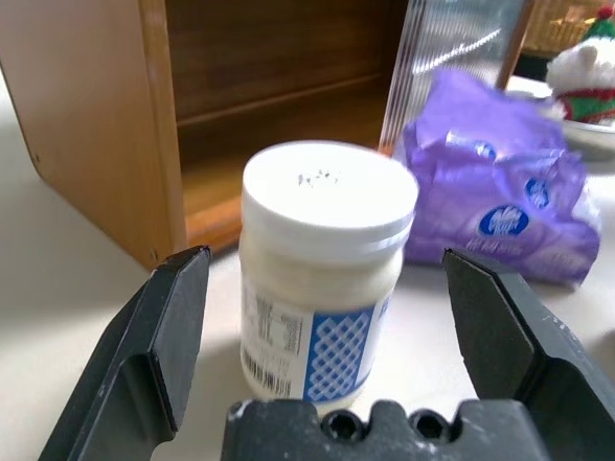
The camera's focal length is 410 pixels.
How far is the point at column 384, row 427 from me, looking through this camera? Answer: about 6.0 cm
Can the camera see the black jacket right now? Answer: no
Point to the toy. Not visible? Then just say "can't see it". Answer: column 593, row 75
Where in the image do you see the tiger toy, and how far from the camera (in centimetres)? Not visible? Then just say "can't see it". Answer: can't see it
